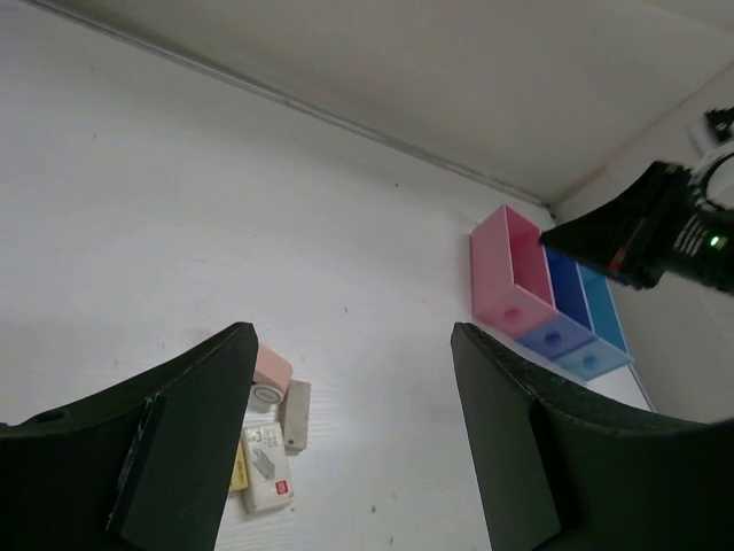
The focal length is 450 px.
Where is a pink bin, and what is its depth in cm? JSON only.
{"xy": [513, 301], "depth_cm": 54.3}
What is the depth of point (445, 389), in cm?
47.1
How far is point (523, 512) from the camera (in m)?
0.084
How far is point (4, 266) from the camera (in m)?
0.295
